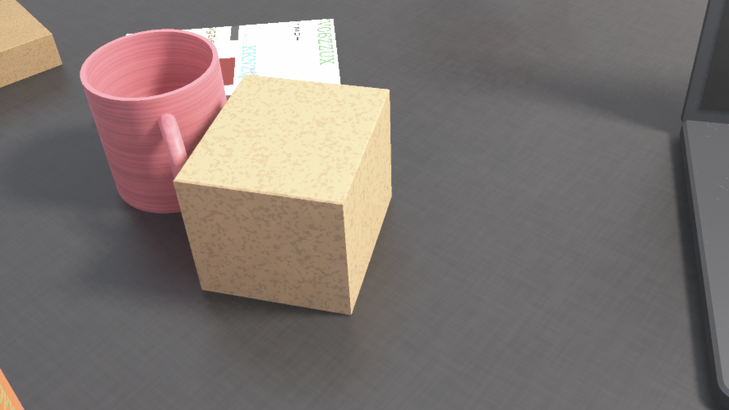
The 3D distance between the mug located at (155, 116) and the spot at (411, 134) comes to 18.1 centimeters.
Of the pair the mug located at (155, 116) and the box located at (289, 191), the one farther out is the mug.
The distance from the camera to the spot at (325, 301) is 40.8 centimeters.
